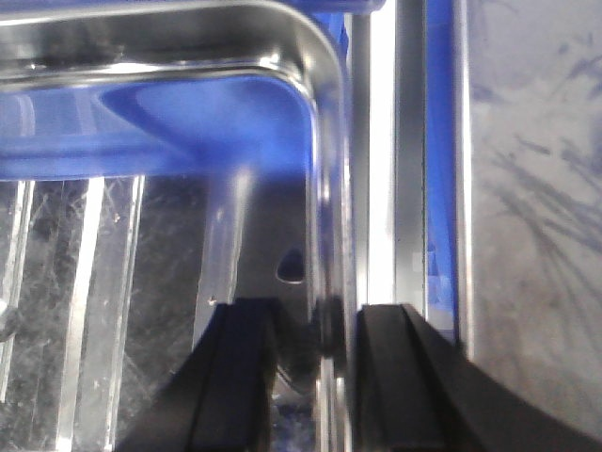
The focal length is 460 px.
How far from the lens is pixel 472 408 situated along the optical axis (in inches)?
2.70

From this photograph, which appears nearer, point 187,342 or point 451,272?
point 451,272

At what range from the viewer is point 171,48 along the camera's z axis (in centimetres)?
13.0

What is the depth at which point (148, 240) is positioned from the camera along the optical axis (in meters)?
0.160

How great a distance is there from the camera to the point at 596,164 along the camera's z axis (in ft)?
0.400

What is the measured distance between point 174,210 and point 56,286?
4.8 cm

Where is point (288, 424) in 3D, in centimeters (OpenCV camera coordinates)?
(-0.4, 6.4, 13.9)

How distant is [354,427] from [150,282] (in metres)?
0.085

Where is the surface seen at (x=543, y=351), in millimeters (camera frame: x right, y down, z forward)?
(60, 35, 115)

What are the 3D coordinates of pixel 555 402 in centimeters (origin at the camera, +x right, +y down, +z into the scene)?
(6.1, 4.6, 11.2)

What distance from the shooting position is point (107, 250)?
16.1cm

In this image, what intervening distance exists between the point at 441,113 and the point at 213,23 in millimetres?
66

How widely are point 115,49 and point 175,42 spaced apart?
0.060ft

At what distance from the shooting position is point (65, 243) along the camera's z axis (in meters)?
0.164

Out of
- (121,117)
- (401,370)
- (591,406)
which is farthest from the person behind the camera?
(121,117)

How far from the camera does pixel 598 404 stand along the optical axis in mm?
109

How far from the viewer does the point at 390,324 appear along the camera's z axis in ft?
0.324

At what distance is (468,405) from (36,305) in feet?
0.478

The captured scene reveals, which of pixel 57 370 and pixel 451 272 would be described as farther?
pixel 57 370

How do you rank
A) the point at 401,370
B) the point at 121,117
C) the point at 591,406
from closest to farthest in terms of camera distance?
the point at 401,370 < the point at 591,406 < the point at 121,117

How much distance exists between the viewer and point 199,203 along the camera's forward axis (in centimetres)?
15.9

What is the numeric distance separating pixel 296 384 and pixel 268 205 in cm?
5.6

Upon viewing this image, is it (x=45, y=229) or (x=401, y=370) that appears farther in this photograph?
(x=45, y=229)
